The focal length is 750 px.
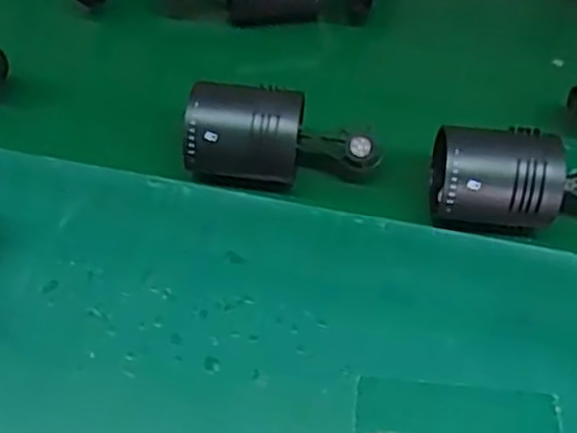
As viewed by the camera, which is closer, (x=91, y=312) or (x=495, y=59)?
(x=91, y=312)

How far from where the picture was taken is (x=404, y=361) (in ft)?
1.285

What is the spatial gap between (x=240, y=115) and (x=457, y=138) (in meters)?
0.125

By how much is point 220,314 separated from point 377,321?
8.4cm

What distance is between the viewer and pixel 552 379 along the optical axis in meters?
0.388

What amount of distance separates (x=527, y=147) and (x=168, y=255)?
0.210m

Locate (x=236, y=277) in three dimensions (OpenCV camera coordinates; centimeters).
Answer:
(-2.9, 3.4, 41.4)

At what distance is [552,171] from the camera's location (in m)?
0.413

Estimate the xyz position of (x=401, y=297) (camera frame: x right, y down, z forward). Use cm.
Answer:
(6.2, 4.5, 41.3)

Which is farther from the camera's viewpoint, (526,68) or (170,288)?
(526,68)

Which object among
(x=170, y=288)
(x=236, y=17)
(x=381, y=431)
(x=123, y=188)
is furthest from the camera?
(x=236, y=17)

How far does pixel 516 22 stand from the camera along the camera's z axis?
24.43 inches

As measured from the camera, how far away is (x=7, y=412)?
1.203ft

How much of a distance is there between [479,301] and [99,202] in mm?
227

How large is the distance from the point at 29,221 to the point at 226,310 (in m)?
0.131

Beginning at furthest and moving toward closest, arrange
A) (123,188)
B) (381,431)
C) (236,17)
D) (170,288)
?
(236,17)
(123,188)
(170,288)
(381,431)

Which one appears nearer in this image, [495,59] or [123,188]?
[123,188]

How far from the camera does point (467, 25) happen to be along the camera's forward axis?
2.052ft

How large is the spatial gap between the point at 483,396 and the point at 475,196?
0.109m

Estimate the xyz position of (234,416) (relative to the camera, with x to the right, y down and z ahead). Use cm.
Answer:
(-2.7, 9.8, 36.9)

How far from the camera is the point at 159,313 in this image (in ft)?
1.311

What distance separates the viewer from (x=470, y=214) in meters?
0.426

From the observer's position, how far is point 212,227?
43.3 centimetres
